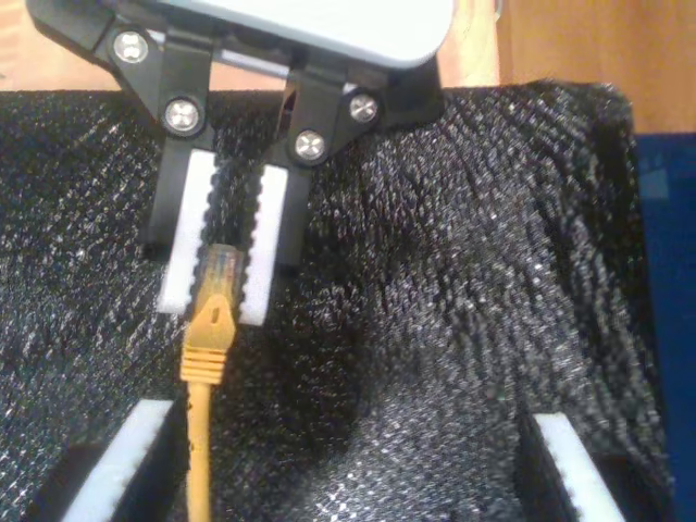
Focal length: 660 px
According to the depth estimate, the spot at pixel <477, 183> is 49 cm from the camera.
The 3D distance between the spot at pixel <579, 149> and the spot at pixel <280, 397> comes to 29 cm.
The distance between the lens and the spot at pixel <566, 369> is 48 cm.
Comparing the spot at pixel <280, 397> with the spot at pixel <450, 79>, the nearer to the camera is the spot at pixel <280, 397>.
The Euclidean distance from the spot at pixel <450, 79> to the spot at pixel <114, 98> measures 30 cm.
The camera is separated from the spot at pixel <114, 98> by 48 cm.
